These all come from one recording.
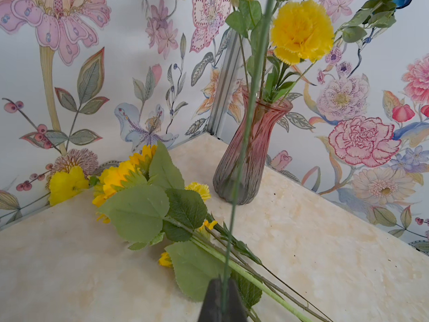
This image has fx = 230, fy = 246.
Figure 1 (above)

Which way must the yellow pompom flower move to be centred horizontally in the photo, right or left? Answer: left
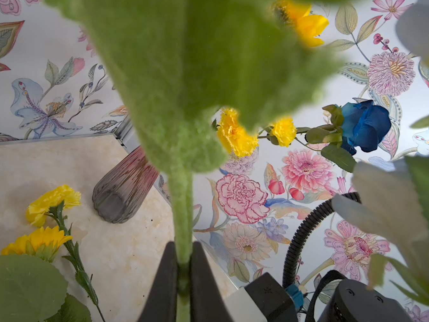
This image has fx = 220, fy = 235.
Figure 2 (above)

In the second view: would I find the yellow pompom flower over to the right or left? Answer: left
